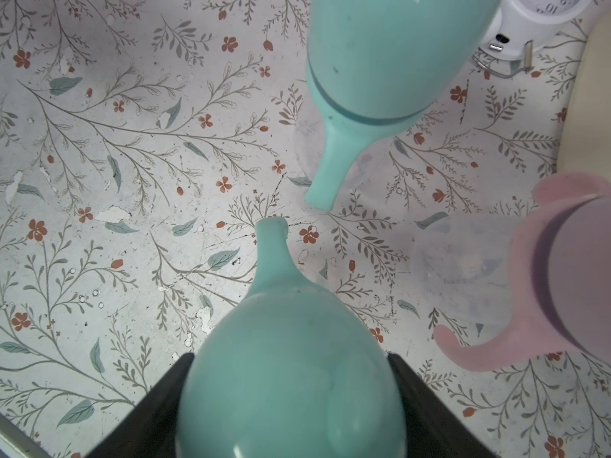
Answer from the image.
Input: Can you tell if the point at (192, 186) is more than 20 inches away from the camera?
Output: no
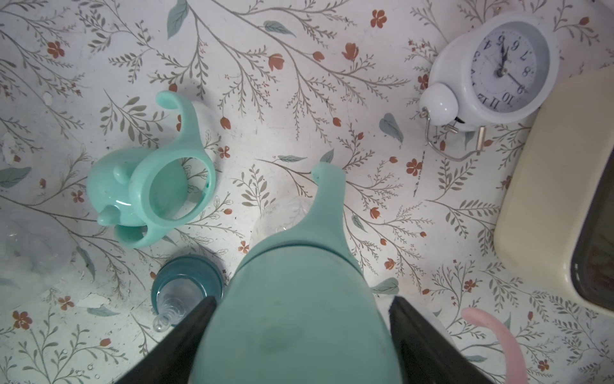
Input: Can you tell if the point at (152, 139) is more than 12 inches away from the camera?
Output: no
